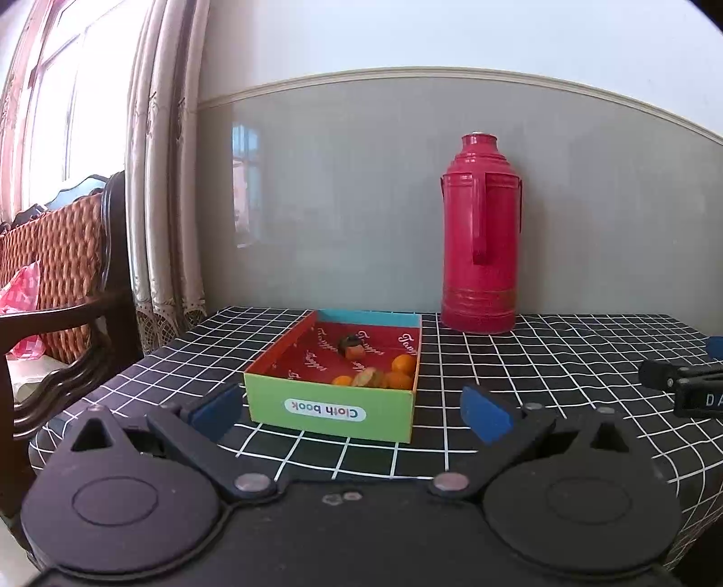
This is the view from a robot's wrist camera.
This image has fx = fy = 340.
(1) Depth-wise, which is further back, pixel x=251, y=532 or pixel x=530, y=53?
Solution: That's pixel x=530, y=53.
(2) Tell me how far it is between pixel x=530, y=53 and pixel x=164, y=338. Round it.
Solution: My estimate is 109 centimetres.
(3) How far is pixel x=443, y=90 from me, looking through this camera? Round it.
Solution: It's 61 centimetres away.
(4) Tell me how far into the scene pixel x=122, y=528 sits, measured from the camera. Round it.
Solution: I'd say 4 centimetres.
